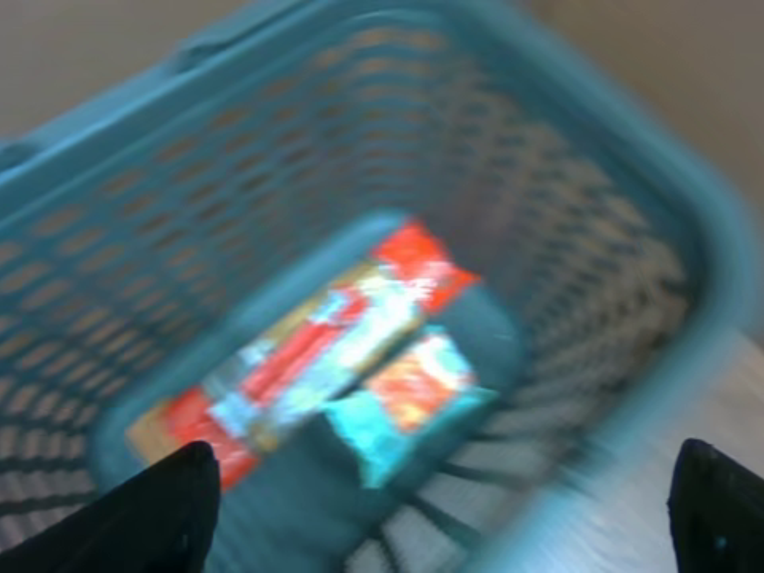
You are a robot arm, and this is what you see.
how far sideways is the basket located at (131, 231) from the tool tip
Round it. Close to 0.20 meters to the left.
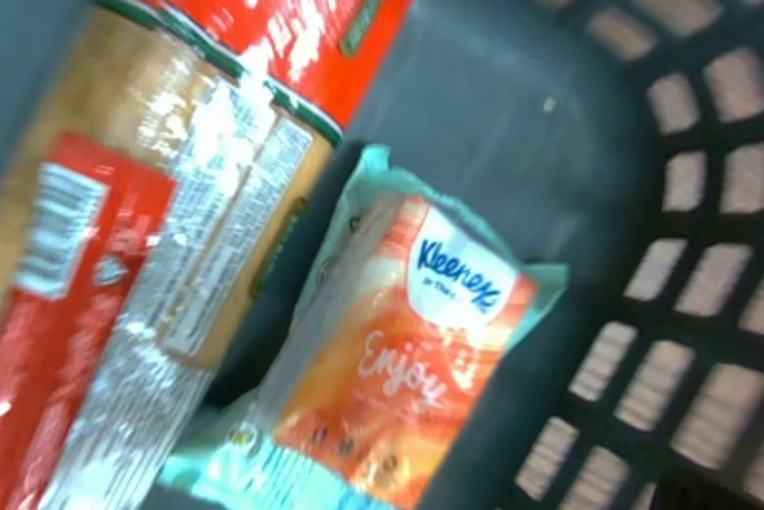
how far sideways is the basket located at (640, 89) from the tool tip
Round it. Close to 0.11 meters to the right.
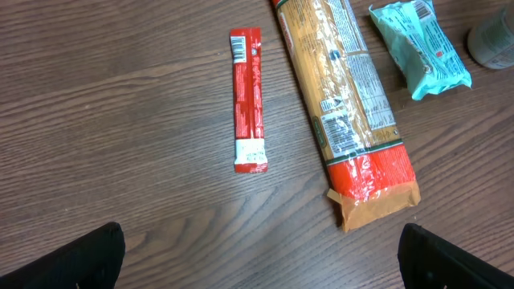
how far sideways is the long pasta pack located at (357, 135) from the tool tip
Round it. Close to 0.10 meters to the right.
